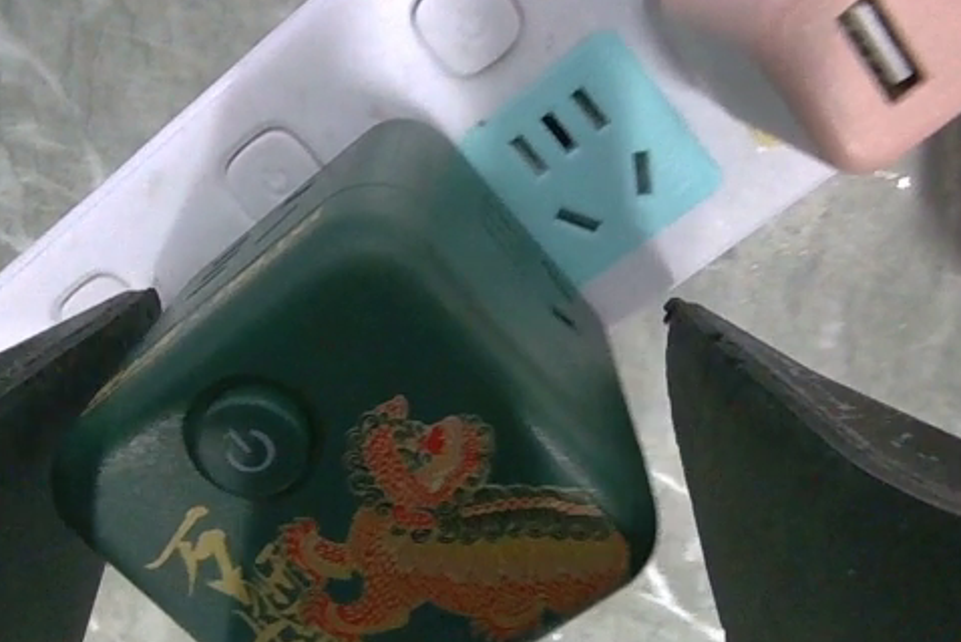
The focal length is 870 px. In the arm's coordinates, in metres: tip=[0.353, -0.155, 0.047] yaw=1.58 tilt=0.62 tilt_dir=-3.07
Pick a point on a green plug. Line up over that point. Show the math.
Green plug: pixel (356, 479)
Going straight down, the gripper lands at: (410, 314)
Offset right in the picture ≈ -0.001 m
Offset up in the picture ≈ 0.001 m
Picture right, in the arm's axes = (cos(yaw), sin(yaw)) = (cos(1.58), sin(1.58)) = (-0.009, 1.000)
Picture up, in the arm's axes = (-sin(yaw), cos(yaw)) = (-1.000, -0.009)
Move = offset right × picture right + offset up × picture up = -0.001 × (-0.009, 1.000) + 0.001 × (-1.000, -0.009) = (-0.001, -0.001) m
New position = tip + move = (0.353, -0.155) + (-0.001, -0.001) = (0.352, -0.156) m
Distance to move = √((-0.001)² + (-0.001)²) = 0.001 m
Lined up before moving (within 0.02 m)? 0.001 < 0.02, so yes
